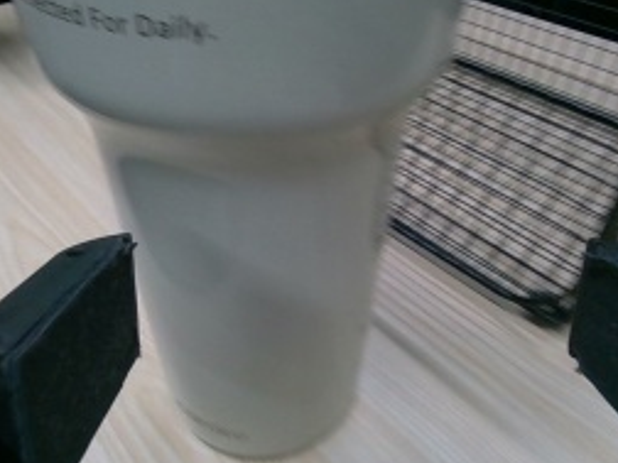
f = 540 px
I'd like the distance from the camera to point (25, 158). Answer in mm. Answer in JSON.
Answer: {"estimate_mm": 335}
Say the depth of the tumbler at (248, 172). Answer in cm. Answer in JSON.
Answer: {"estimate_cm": 11.5}
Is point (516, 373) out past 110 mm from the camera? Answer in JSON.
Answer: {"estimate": true}
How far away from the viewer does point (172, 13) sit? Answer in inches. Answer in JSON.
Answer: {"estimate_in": 3.6}
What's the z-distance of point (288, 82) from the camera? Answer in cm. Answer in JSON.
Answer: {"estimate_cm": 9.9}
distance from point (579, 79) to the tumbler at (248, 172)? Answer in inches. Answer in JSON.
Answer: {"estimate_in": 16.4}
